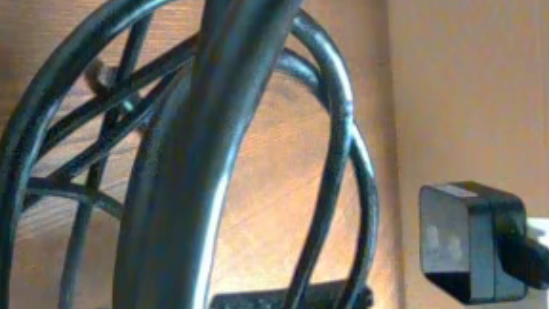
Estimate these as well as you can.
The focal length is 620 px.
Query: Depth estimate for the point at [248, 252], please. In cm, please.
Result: Estimated at 43.1 cm.
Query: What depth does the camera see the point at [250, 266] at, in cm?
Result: About 43.4 cm.
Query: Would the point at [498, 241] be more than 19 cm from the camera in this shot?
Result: Yes.
